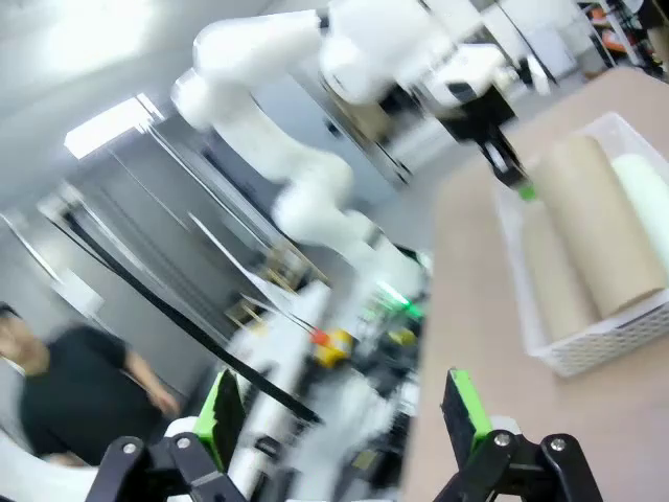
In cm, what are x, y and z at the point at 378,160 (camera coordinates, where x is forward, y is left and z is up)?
(391.7, -43.9, 111.8)

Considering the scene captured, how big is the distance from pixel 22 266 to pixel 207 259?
1.579m

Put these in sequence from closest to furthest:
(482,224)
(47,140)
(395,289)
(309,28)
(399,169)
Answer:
(309,28) → (482,224) → (395,289) → (47,140) → (399,169)

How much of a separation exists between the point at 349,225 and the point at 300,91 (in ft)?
10.295

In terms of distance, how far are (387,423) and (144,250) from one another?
2.675m

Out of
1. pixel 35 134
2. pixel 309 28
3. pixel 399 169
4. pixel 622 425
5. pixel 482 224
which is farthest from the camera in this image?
pixel 399 169

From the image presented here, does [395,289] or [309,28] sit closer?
[309,28]

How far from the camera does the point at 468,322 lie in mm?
499

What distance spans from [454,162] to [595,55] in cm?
184.7

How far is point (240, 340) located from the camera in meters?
1.541

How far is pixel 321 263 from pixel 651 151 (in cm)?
394.7

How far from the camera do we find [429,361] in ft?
1.661

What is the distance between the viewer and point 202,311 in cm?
291.8

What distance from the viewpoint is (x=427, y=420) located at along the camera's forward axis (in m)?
0.427

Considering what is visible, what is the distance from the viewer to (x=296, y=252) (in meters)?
3.496

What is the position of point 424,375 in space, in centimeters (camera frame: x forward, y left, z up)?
(48.9, -11.7, -14.7)

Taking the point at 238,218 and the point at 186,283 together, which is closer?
the point at 186,283

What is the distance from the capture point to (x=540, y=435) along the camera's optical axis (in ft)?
0.975

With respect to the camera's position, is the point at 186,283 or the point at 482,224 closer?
the point at 482,224

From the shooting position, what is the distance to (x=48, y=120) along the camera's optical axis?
6.508 feet

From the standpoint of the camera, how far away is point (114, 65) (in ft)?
7.186

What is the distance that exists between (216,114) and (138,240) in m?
2.479

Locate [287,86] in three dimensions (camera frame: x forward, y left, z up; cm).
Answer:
(349.5, 49.4, 179.5)
